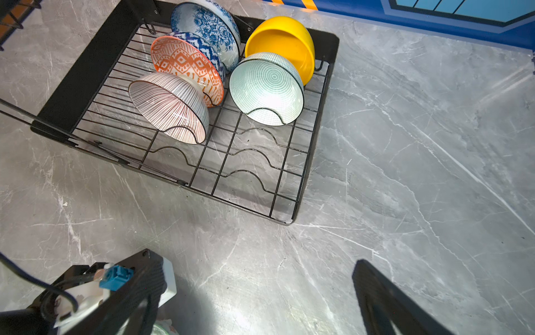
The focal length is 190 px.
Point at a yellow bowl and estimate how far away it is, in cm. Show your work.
Position in the image: (284, 38)
Edges: (254, 30), (314, 59)
Size in pixels = sqrt((314 - 254)**2 + (59 - 30)**2) = 67 px
Physical size ~ 9.4 cm
Distance from the camera = focal length * physical size / size in pixels = 190 * 9.4 / 67 = 26.7 cm
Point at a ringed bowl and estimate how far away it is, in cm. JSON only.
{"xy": [266, 87], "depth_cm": 30.4}
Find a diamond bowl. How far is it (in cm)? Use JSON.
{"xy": [185, 60], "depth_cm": 32.6}
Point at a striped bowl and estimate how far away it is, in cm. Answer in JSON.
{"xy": [168, 104], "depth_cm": 31.0}
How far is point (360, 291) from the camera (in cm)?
9.0
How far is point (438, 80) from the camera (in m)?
0.342
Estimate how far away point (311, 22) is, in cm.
40.4
